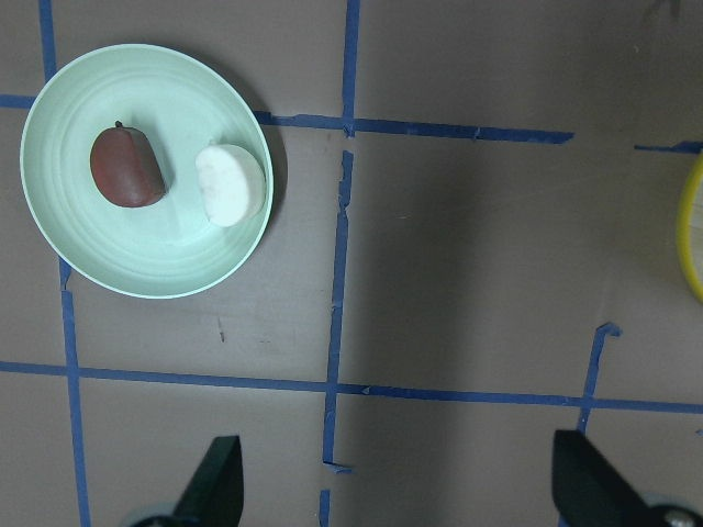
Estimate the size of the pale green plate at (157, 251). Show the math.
Physical size ~ 19.9 cm
Opposite edges: (53, 78), (240, 265)
Size in pixels = sqrt((240 - 53)**2 + (265 - 78)**2) = 264 px
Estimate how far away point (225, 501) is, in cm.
12.9
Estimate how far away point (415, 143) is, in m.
0.422
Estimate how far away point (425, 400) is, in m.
0.483
